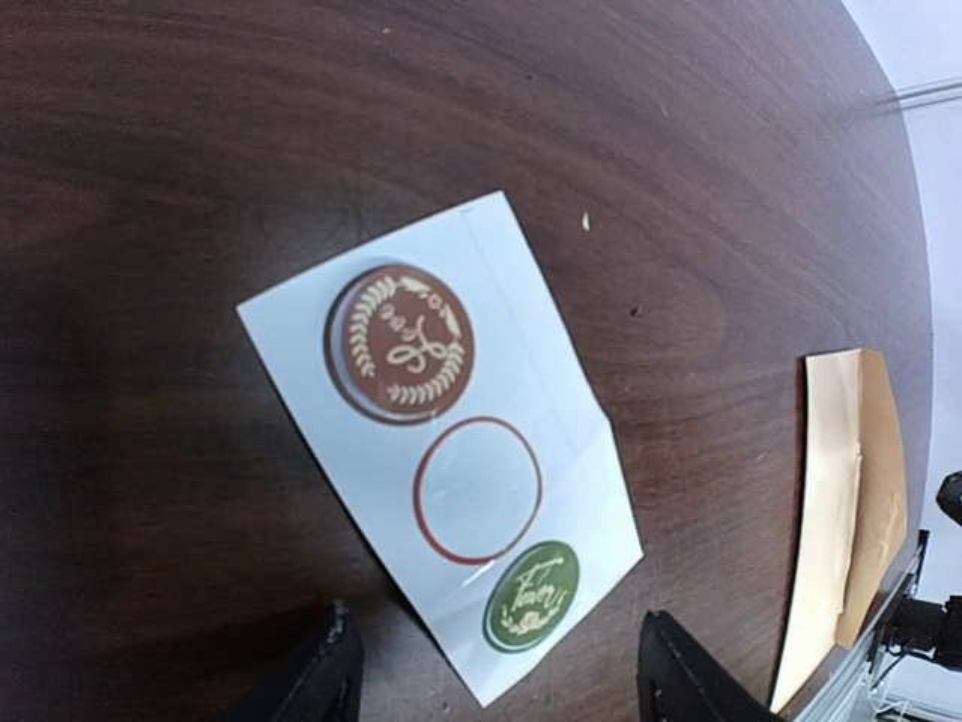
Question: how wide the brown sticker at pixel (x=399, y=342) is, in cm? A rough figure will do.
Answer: It's about 3 cm across.

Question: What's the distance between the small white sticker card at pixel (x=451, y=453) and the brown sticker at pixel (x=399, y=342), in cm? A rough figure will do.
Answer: About 3 cm.

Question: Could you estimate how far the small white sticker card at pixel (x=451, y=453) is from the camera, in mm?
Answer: Estimated at 107 mm.

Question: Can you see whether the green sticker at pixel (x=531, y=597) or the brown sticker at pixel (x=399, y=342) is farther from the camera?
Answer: The green sticker, it's more distant.

